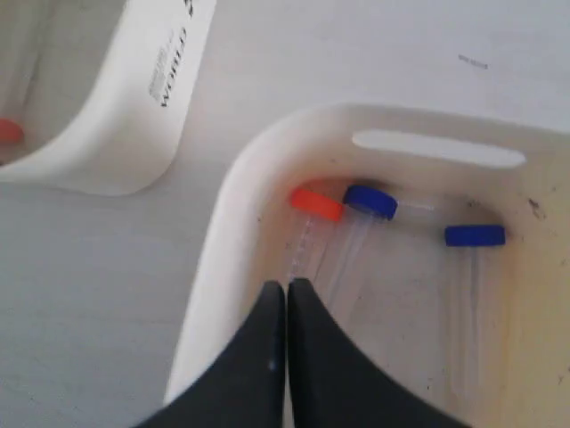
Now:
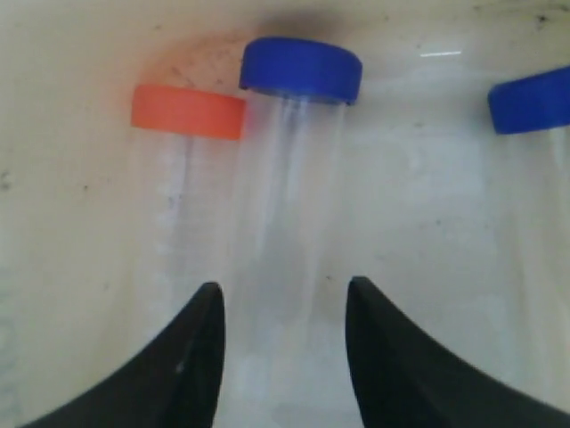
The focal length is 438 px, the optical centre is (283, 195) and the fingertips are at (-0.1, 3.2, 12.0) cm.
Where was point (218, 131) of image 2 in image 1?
[330, 217]
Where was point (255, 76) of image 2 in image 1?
[355, 199]
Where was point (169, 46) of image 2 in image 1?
[313, 176]
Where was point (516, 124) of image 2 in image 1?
[454, 242]
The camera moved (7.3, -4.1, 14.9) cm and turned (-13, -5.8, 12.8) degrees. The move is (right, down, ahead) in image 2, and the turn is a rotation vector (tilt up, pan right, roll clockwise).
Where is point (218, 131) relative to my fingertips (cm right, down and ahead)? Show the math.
In image 1: (330, 217)
Lens distortion: small
With the camera's turn undone = (330, 217) rotated by (13, 5.8, -12.8) degrees = (369, 101)
Parallax in x = 369 - 218 = 151 px
Pixels from centre = 369 - 283 = 86 px
Depth = (focal length * move right - pixels from centre * move ahead) / parallax = (438 * 7.3 - 86 * 14.9) / 151 = (3197.4 - 1281.4) / 151 = 1916 / 151 = 12.7 cm
Right of the camera = (x - centre x) * depth / focal length = (218 - 283) * 12.7 / 438 = -1.9 cm
Down from the camera = (y - centre y) * depth / focal length = (131 - 195) * 12.7 / 438 = -1.9 cm
From the fingertips = (right, down, depth) - fingertips = (-1.9, -1.9, 12.7) - (-0.1, 3.2, 12.0) = (-1.8, -5.1, 0.7) cm
Between the fingers? no
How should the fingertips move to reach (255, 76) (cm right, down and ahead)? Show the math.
In image 1: (355, 199)
Lens distortion: small
With the camera's turn undone = (355, 199) rotated by (13, 5.8, -12.8) degrees = (392, 76)
Parallax in x = 392 - 255 = 137 px
Pixels from centre = 392 - 283 = 109 px
Depth = (focal length * move right - pixels from centre * move ahead) / parallax = (438 * 7.3 - 109 * 14.9) / 137 = (3197.4 - 1624.1) / 137 = 1573.3 / 137 = 11.5 cm
Right of the camera = (x - centre x) * depth / focal length = (255 - 283) * 11.5 / 438 = -0.7 cm
Down from the camera = (y - centre y) * depth / focal length = (76 - 195) * 11.5 / 438 = -3.1 cm
From the fingertips = (right, down, depth) - fingertips = (-0.7, -3.1, 11.5) - (-0.1, 3.2, 12.0) = (-0.6, -6.3, -0.5) cm
Between the fingers? no
